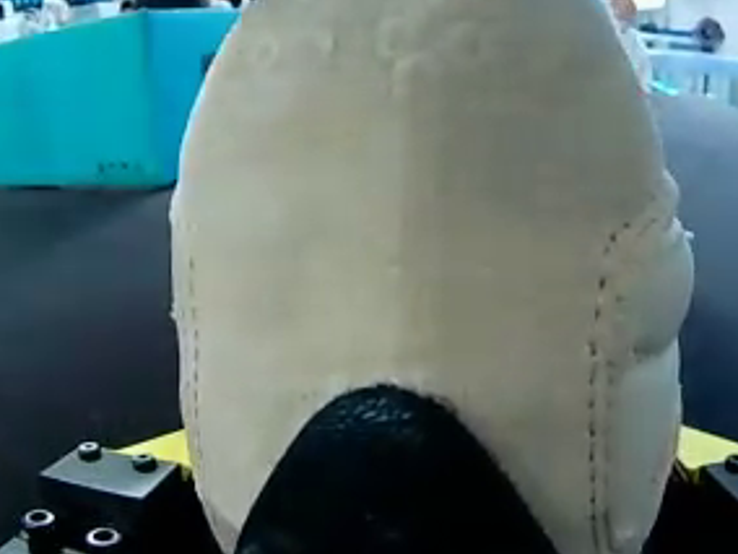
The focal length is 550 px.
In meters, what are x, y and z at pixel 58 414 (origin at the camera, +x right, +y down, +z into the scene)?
(-0.111, 0.051, 0.169)

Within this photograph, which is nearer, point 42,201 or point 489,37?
point 489,37

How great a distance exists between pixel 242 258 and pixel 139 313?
19.9 cm

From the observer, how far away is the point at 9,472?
141mm

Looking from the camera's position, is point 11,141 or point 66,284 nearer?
point 66,284

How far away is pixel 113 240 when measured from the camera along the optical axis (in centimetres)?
31.8

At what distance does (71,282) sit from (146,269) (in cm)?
4.4

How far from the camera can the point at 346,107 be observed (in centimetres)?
5.3

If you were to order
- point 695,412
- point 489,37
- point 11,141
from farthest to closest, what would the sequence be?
point 11,141 → point 695,412 → point 489,37

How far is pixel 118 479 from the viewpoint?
7.3 centimetres

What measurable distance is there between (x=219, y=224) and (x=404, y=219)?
0.022m

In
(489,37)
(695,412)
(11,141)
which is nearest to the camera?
(489,37)

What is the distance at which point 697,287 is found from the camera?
219 millimetres

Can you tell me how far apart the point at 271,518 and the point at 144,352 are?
0.560 ft

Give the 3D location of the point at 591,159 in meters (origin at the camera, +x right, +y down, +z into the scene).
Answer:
(0.022, -0.012, 0.051)

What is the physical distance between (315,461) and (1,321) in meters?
0.249

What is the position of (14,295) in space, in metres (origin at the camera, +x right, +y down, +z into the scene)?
(-0.192, 0.015, 0.253)

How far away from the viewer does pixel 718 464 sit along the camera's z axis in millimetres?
68

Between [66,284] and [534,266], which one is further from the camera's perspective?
[66,284]

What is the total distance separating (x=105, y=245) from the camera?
310 mm

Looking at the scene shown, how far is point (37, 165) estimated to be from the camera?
17.14 inches

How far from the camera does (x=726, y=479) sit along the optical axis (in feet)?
0.207

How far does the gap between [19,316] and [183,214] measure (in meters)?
0.228
